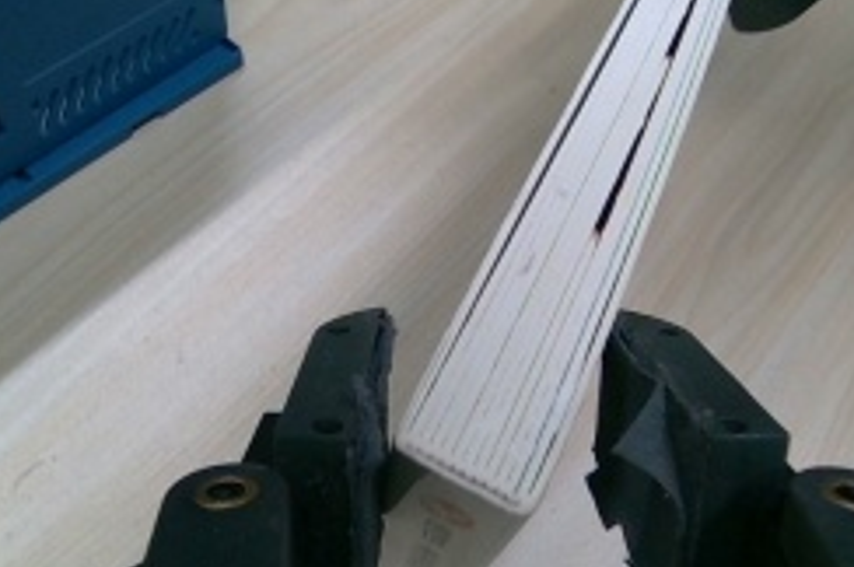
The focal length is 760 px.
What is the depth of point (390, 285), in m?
0.23
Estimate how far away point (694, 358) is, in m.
0.09
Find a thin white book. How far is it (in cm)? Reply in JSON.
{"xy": [498, 397], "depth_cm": 8.9}
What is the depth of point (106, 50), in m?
0.22
